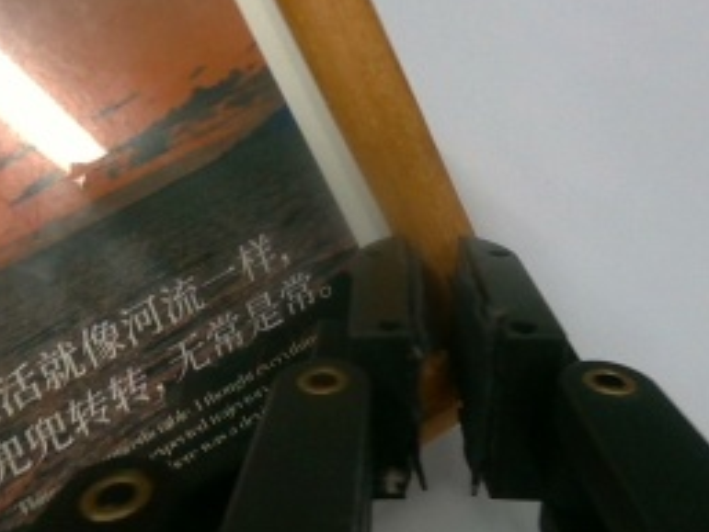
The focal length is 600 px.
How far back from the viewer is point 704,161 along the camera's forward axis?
19.7 cm

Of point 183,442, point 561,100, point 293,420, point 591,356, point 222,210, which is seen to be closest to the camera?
point 293,420

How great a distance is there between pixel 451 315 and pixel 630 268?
91 mm

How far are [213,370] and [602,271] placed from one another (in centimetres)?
11.8

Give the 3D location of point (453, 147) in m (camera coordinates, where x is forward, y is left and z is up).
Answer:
(0.192, -0.032, 0.038)

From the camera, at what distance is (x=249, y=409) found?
0.344 ft

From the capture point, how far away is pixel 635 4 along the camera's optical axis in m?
0.238

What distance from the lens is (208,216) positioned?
0.405 ft

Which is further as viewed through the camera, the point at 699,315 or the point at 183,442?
the point at 699,315

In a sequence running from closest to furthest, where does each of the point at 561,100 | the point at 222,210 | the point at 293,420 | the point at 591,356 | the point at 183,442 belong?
the point at 293,420
the point at 183,442
the point at 222,210
the point at 591,356
the point at 561,100

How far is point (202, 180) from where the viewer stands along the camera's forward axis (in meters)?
0.127

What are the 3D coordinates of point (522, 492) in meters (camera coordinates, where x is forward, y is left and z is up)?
(0.080, -0.023, -0.030)

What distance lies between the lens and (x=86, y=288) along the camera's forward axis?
116 millimetres

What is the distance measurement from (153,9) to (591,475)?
13.5cm

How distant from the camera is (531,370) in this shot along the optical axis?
0.247ft

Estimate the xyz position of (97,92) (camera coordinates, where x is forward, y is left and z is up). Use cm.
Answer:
(13.5, 5.7, 3.9)

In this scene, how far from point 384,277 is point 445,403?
0.092 ft

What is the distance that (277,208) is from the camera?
125 millimetres

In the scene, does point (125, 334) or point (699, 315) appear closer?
point (125, 334)

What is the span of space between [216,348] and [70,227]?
1.61 inches

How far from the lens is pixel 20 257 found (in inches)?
4.61

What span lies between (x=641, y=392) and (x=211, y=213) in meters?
0.087

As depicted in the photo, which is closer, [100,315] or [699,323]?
[100,315]
